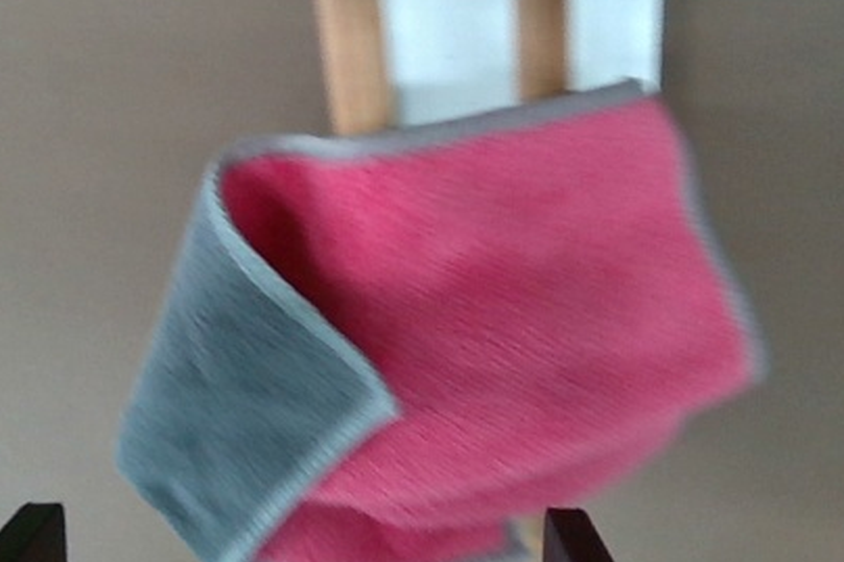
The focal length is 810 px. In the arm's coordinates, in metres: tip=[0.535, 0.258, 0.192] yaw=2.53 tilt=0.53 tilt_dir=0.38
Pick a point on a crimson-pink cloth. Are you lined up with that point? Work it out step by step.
Crimson-pink cloth: at (531, 285)
Spot straight below the gripper: (366, 392)
Gap right in the picture ~ 0.035 m
Gap up in the picture ~ 0.022 m
Picture right, in the arm's axes = (cos(yaw), sin(yaw)) = (cos(2.53), sin(2.53)) = (-0.819, 0.574)
Picture up, in the arm's axes = (-sin(yaw), cos(yaw)) = (-0.574, -0.819)
Move = gap right * picture right + gap up * picture up = 0.035 * (-0.819, 0.574) + 0.022 * (-0.574, -0.819) = (-0.041, 0.002) m
Target = tip + move = (0.535, 0.258) + (-0.041, 0.002) = (0.494, 0.260) m
Distance to move = sqrt((-0.041)**2 + 0.002**2) = 0.041 m
Lined up (within 0.02 m)? 0.041 >= 0.02, so no
